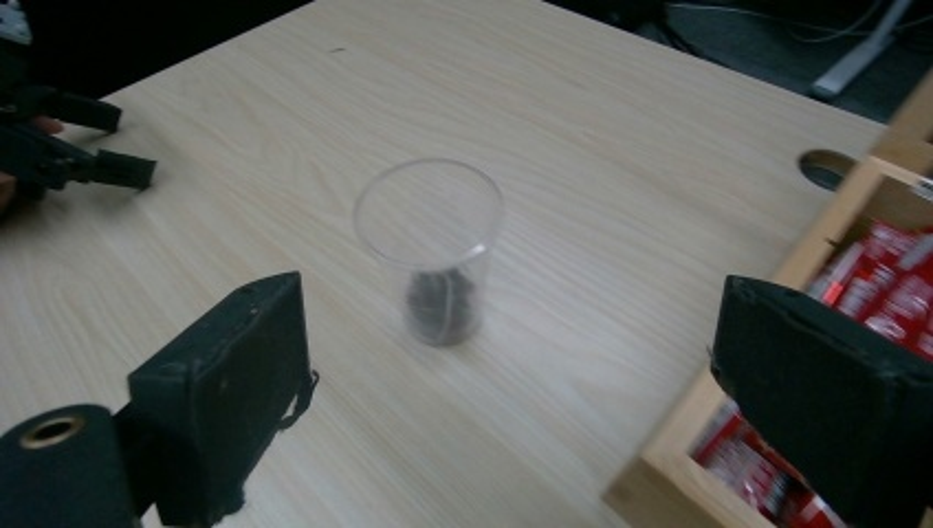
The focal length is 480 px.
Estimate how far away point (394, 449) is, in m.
0.250
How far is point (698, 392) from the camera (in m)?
0.187
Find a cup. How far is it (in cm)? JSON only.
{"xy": [430, 210], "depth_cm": 25.6}
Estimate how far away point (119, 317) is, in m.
0.304
